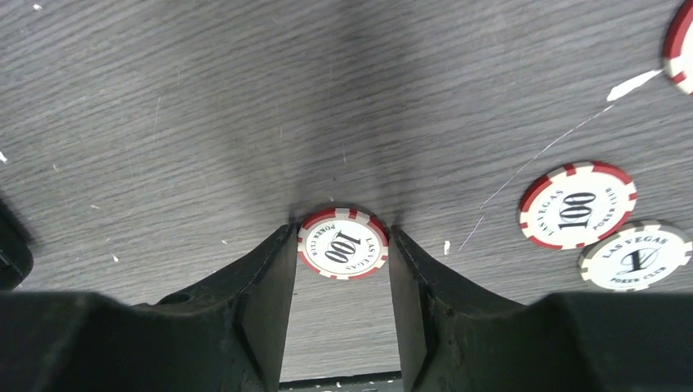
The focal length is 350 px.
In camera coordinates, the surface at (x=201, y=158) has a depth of 5.3 inches.
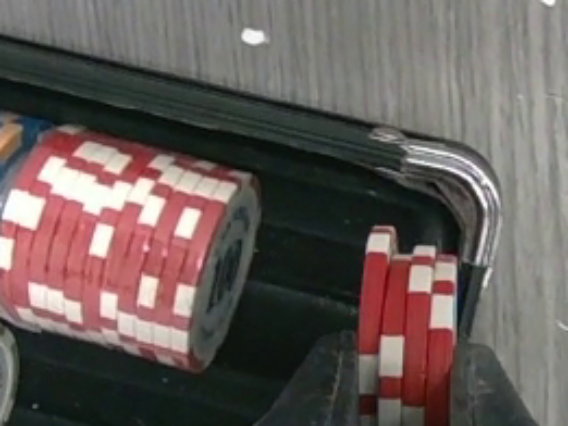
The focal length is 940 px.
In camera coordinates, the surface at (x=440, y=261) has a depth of 5.5 inches.
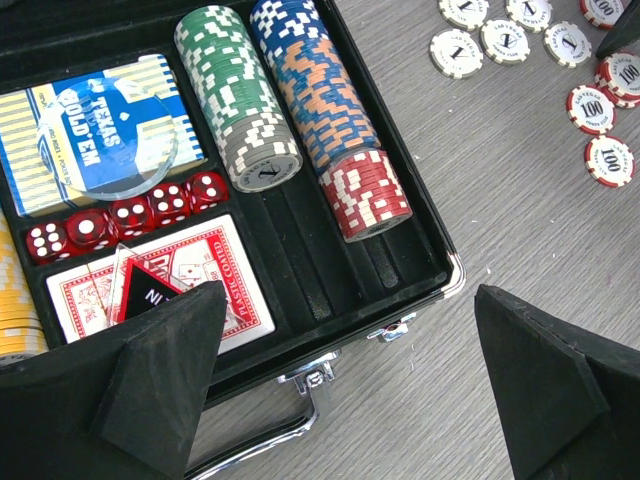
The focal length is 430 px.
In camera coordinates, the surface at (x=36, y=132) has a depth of 8.8 inches.
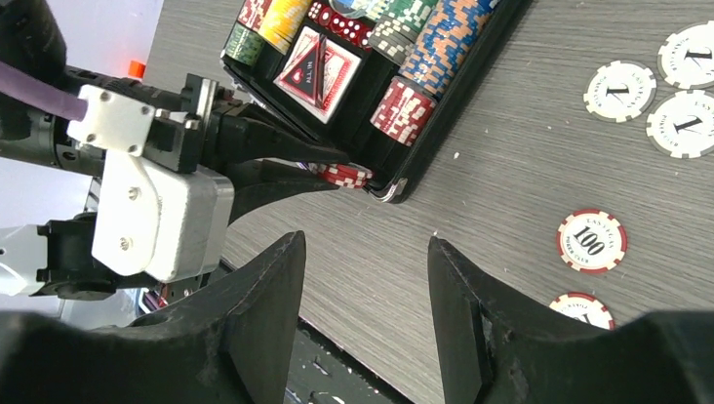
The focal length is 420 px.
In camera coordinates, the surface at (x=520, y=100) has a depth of 11.7 inches.
